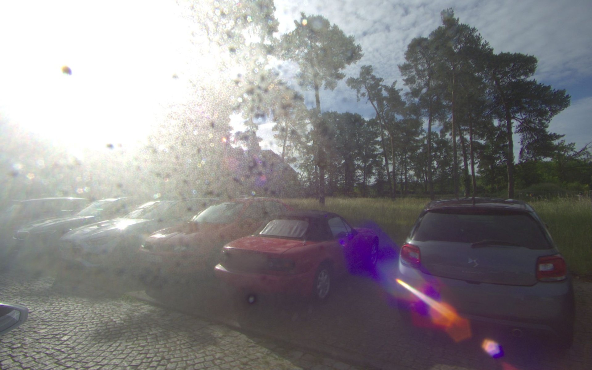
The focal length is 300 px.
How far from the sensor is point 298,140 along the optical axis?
57.1m

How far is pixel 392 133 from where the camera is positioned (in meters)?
55.0

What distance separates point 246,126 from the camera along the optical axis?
16.6m

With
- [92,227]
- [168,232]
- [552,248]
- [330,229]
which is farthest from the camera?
[92,227]

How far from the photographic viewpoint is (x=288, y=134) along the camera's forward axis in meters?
57.8

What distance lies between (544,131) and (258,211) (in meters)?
44.2

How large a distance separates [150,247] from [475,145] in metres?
50.9

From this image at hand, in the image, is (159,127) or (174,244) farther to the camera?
(159,127)

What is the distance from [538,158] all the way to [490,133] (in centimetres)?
637

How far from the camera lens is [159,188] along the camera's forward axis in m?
66.5

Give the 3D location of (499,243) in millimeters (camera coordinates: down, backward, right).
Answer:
(484, -2912, 1957)

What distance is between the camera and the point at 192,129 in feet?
44.2

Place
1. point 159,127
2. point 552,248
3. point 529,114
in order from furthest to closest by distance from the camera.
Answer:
point 529,114
point 159,127
point 552,248

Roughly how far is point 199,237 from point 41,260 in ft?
16.7

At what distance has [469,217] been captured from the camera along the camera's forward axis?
133 inches

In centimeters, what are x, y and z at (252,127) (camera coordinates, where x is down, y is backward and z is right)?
(-335, -1661, -244)

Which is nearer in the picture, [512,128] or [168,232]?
[168,232]

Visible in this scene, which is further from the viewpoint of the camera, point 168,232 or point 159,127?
point 159,127

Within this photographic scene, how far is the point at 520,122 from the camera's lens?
38.4 meters

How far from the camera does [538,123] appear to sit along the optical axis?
3921 cm

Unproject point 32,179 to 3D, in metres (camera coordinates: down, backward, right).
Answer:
(-2.50, -73.24, -63.89)

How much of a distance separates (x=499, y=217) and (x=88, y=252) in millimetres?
6966

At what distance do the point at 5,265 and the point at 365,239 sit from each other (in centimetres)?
836
